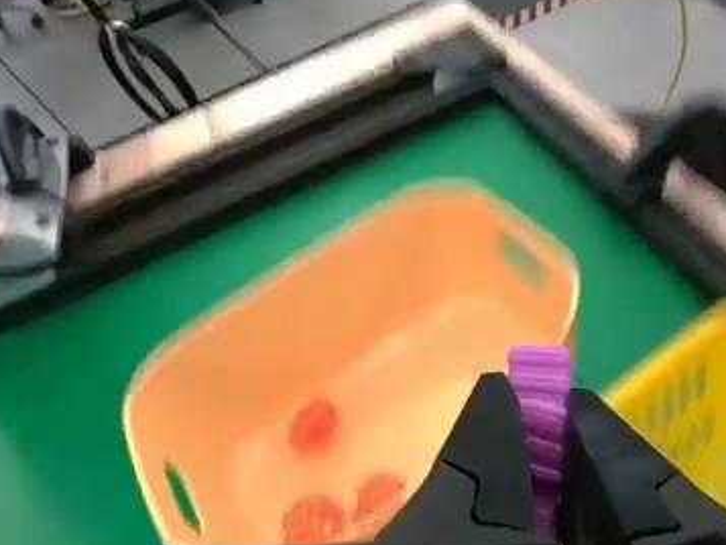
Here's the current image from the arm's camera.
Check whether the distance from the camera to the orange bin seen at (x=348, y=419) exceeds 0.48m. No.
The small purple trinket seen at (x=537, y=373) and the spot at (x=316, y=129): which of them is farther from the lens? The spot at (x=316, y=129).
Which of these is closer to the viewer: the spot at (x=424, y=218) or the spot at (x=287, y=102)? The spot at (x=424, y=218).
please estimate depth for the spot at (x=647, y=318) 0.265m.
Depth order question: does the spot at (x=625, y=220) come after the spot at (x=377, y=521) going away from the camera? Yes.
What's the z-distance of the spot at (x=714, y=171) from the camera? 0.315m.
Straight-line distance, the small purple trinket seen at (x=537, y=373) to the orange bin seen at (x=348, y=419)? 0.190m.
